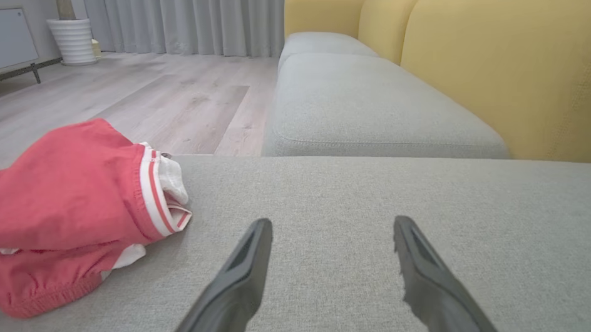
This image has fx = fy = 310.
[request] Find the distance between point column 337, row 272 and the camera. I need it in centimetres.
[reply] 24.7 centimetres
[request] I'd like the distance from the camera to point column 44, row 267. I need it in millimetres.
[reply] 229 millimetres
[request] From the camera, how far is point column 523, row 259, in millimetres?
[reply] 249 millimetres
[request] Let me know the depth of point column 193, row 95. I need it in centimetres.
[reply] 217.7 centimetres
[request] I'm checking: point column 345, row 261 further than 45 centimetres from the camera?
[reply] nope
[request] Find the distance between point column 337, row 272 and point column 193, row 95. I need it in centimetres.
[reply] 212.8 centimetres
